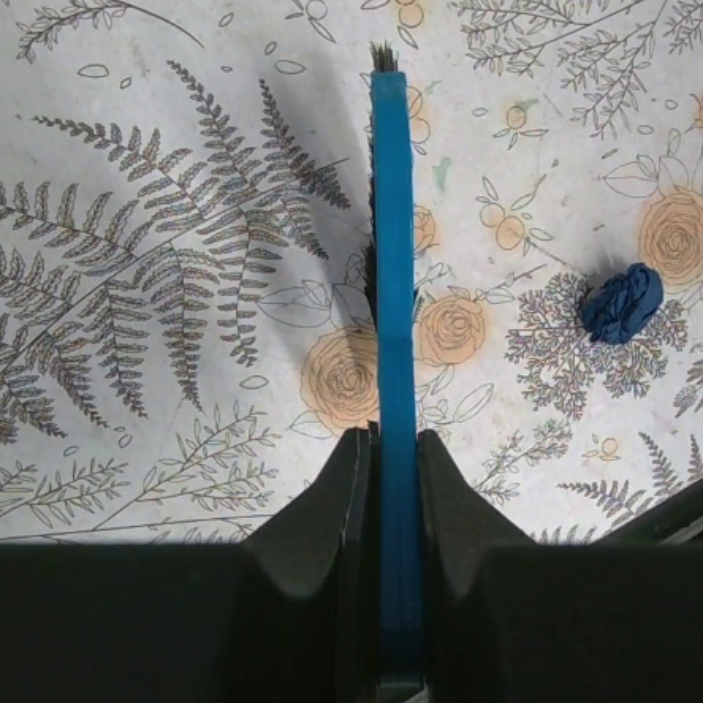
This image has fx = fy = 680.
Ignore everything else; how wide is the dark blue scrap seen at (619, 307)? No need to be exact.
1 in.
